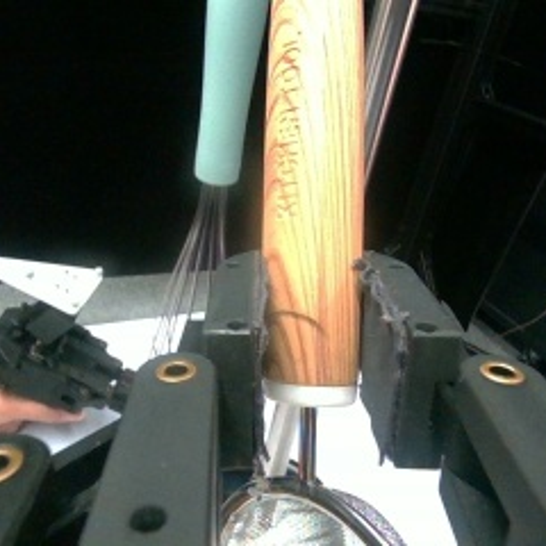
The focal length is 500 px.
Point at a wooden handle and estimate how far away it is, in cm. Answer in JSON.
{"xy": [317, 89], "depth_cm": 10.5}
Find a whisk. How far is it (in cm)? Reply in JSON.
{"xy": [224, 89], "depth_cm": 21.3}
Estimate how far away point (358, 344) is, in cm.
10.2
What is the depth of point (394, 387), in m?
0.078
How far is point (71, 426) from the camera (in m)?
0.425
